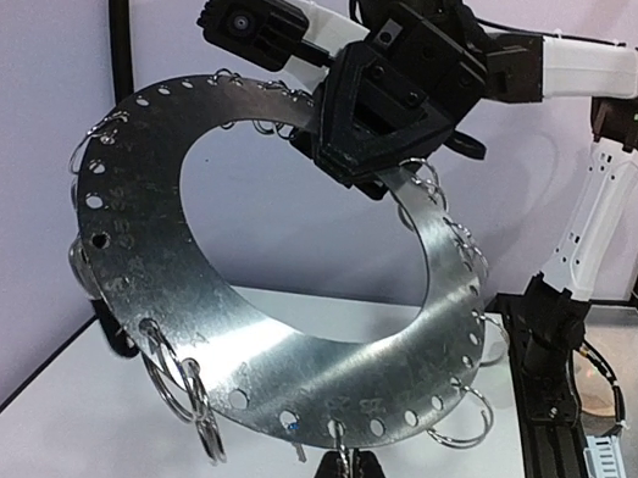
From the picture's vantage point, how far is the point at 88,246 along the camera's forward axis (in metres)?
0.082

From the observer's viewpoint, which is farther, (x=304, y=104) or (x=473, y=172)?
(x=473, y=172)

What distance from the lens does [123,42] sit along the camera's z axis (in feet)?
2.213

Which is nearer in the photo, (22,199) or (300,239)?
(22,199)

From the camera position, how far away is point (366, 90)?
0.185 m

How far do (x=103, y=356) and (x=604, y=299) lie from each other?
89.9cm

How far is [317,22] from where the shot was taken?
203 millimetres

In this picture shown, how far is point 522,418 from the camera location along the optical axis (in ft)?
1.485

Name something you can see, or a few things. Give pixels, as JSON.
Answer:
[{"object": "keyring", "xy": [205, 421]}]

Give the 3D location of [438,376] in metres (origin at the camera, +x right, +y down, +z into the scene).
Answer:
(0.033, 0.038, 0.109)

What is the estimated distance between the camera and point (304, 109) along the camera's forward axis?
165mm

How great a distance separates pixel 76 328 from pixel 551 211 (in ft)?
2.864

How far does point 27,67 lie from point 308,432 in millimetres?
688

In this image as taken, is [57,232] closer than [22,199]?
No

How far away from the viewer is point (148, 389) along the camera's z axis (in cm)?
53.5

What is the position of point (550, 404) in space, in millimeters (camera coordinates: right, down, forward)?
(298, 214, 456)

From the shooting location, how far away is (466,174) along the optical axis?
65.3 centimetres

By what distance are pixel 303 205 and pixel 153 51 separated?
0.409 meters
